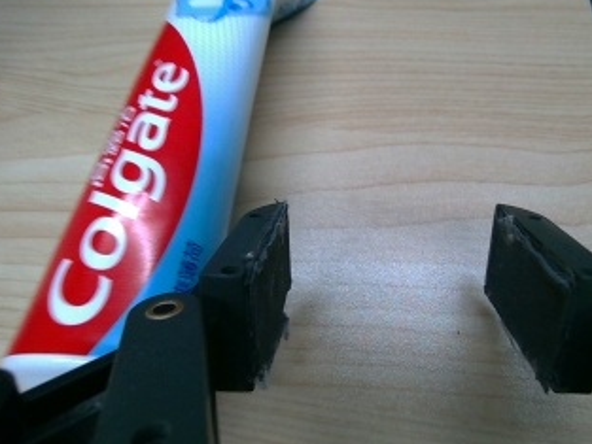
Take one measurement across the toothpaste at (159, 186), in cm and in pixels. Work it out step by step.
Real span ≈ 3.3 cm
Edge pixels: (98, 158), (228, 219)
Span in pixels = √((228 - 98)² + (219 - 158)²) = 144 px
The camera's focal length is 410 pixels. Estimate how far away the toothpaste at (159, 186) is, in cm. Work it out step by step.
Depth = focal length · real span / span in pixels = 410 · 3.3 / 144 = 9.4 cm
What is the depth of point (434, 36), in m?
0.17
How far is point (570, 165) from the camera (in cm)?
13.4
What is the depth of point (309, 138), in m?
0.14
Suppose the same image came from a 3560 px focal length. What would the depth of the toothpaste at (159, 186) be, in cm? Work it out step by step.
Depth = focal length · real span / span in pixels = 3560 · 3.3 / 144 = 81.6 cm
